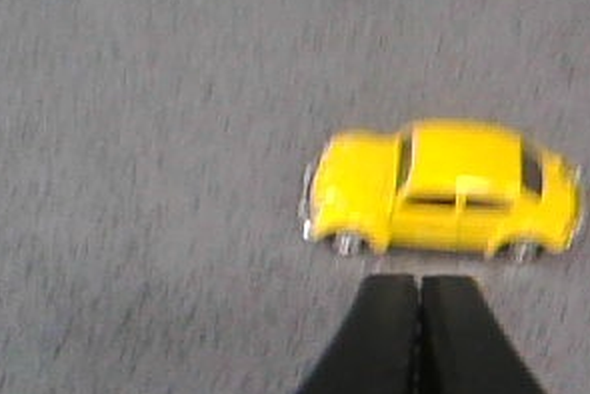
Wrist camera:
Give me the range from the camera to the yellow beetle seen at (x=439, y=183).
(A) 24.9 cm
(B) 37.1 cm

(B) 37.1 cm

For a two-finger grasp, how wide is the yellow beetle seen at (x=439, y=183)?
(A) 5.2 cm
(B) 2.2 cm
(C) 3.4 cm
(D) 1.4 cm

(A) 5.2 cm

